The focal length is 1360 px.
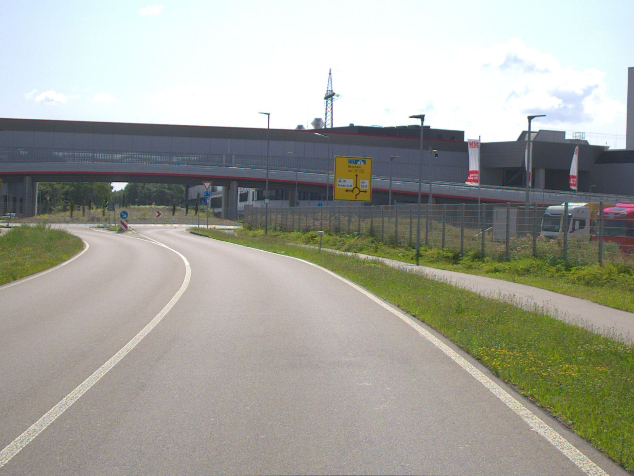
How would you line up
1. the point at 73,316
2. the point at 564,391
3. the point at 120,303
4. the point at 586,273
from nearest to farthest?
the point at 564,391 < the point at 73,316 < the point at 120,303 < the point at 586,273

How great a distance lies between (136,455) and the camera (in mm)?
8722

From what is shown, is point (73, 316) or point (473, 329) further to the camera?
point (73, 316)

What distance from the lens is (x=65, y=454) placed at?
28.5 feet

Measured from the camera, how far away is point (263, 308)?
21783mm

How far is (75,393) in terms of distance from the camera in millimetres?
11604

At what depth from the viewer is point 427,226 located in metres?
52.2

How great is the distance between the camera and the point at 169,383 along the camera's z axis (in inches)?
480

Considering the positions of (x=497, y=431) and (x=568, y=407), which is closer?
(x=497, y=431)

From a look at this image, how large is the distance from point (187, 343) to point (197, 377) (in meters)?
3.19

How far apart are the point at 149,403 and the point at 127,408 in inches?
7.5

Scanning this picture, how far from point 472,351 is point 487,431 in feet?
18.6

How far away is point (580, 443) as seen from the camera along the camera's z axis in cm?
917

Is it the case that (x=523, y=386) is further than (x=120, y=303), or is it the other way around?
(x=120, y=303)

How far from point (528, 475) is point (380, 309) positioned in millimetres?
13451

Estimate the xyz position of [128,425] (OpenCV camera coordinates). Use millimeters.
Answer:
(-1364, 1347, 9884)

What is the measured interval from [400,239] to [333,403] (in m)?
45.9

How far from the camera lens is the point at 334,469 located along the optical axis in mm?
8180

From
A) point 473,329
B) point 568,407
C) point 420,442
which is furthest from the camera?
point 473,329

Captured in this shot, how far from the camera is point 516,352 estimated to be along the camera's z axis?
47.1 feet

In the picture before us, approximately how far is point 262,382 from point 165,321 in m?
7.01

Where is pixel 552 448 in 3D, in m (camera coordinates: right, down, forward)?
(1.55, 1.38, 8.93)

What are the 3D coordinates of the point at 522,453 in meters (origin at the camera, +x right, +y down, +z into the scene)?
(1.32, 1.37, 8.70)
